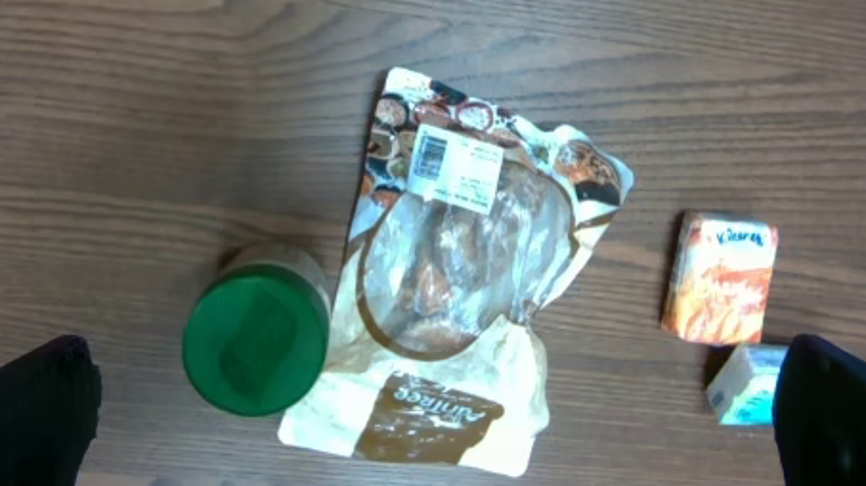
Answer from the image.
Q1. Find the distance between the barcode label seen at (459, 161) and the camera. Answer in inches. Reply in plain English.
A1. Measured from the camera, the barcode label seen at (459, 161) is 13.4 inches away.

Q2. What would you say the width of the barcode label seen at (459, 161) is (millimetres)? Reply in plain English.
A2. The real-world width of the barcode label seen at (459, 161) is close to 47 millimetres.

